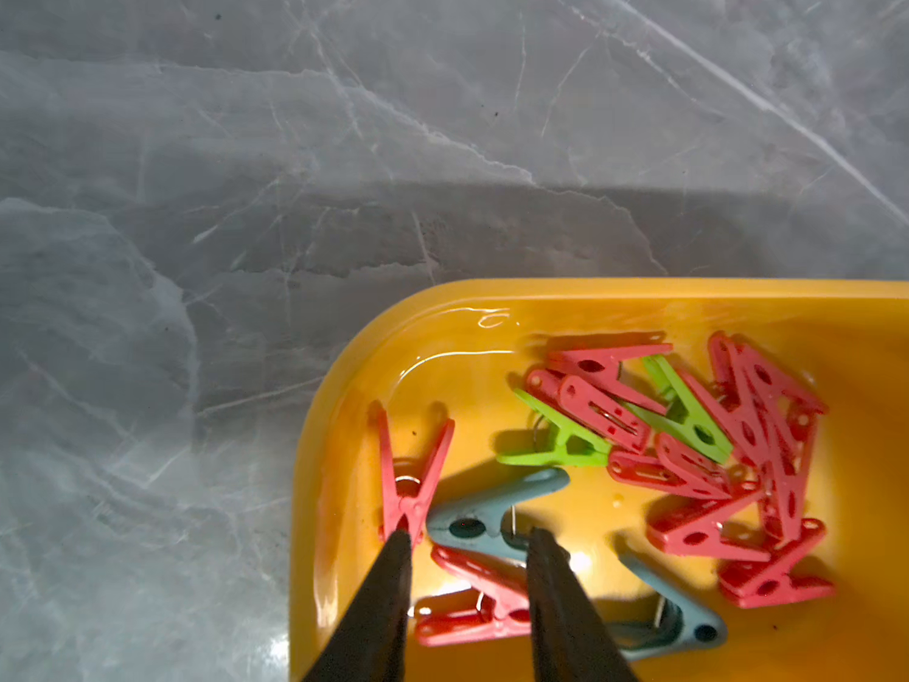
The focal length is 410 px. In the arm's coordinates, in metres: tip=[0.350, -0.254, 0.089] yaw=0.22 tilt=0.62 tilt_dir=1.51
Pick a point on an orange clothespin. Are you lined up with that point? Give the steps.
Orange clothespin: pixel (404, 508)
Spot straight below the gripper: (443, 479)
Error right in the image ≈ -0.014 m
Error up in the image ≈ -0.008 m
Image right, in the arm's axes = (cos(yaw), sin(yaw)) = (cos(0.22), sin(0.22)) = (0.976, 0.218)
Image up, in the arm's axes = (-sin(yaw), cos(yaw)) = (-0.218, 0.976)
Move = error right * image right + error up * image up = -0.014 * (0.976, 0.218) + (-0.008) * (-0.218, 0.976) = (-0.012, -0.011) m
Target = tip + move = (0.350, -0.254) + (-0.012, -0.011) = (0.338, -0.265) m
Distance to move = sqrt((-0.012)^2 + (-0.011)^2) = 0.016 m
Lined up (within 0.02 m)? 0.016 < 0.02, so yes
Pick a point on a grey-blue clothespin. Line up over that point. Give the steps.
Grey-blue clothespin: pixel (465, 523)
Spot straight below the gripper: (443, 479)
Error right in the image ≈ 0.010 m
Error up in the image ≈ -0.016 m
Image right, in the arm's axes = (cos(yaw), sin(yaw)) = (cos(0.22), sin(0.22)) = (0.976, 0.218)
Image up, in the arm's axes = (-sin(yaw), cos(yaw)) = (-0.218, 0.976)
Move = error right * image right + error up * image up = 0.010 * (0.976, 0.218) + (-0.016) * (-0.218, 0.976) = (0.013, -0.013) m
Target = tip + move = (0.350, -0.254) + (0.013, -0.013) = (0.363, -0.267) m
Distance to move = sqrt(0.013^2 + (-0.013)^2) = 0.018 m
Lined up to begin with (within 0.02 m)? 0.018 < 0.02, so yes
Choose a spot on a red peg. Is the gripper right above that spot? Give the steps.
Red peg: pixel (752, 584)
Spot straight below the gripper: (443, 479)
Error right in the image ≈ 0.137 m
Error up in the image ≈ -0.048 m
Image right, in the arm's axes = (cos(yaw), sin(yaw)) = (cos(0.22), sin(0.22)) = (0.976, 0.218)
Image up, in the arm's axes = (-sin(yaw), cos(yaw)) = (-0.218, 0.976)
Move = error right * image right + error up * image up = 0.137 * (0.976, 0.218) + (-0.048) * (-0.218, 0.976) = (0.144, -0.017) m
Target = tip + move = (0.350, -0.254) + (0.144, -0.017) = (0.494, -0.271) m
Distance to move = sqrt(0.144^2 + (-0.017)^2) = 0.145 m
Lined up (within 0.02 m)? 0.145 >= 0.02, so no
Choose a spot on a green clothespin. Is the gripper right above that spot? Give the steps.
Green clothespin: pixel (687, 421)
Spot straight below the gripper: (443, 479)
Error right in the image ≈ 0.107 m
Error up in the image ≈ 0.019 m
Image right, in the arm's axes = (cos(yaw), sin(yaw)) = (cos(0.22), sin(0.22)) = (0.976, 0.218)
Image up, in the arm's axes = (-sin(yaw), cos(yaw)) = (-0.218, 0.976)
Move = error right * image right + error up * image up = 0.107 * (0.976, 0.218) + 0.019 * (-0.218, 0.976) = (0.100, 0.042) m
Target = tip + move = (0.350, -0.254) + (0.100, 0.042) = (0.450, -0.212) m
Distance to move = sqrt(0.100^2 + 0.042^2) = 0.108 m
Lined up (within 0.02 m)? 0.108 >= 0.02, so no
